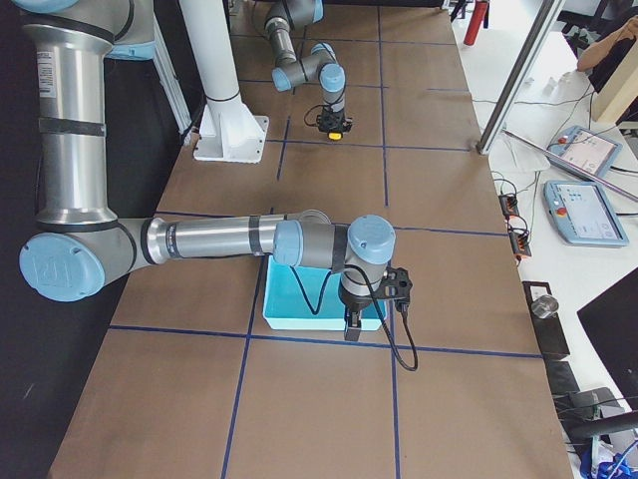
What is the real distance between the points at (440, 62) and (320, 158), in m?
0.893
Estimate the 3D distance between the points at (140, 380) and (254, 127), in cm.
95.4
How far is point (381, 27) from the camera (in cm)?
201.8
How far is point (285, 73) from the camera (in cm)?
122.7
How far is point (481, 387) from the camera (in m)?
0.946
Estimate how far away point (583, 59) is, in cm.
191.4
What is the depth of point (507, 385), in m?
0.949
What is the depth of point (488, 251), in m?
1.185
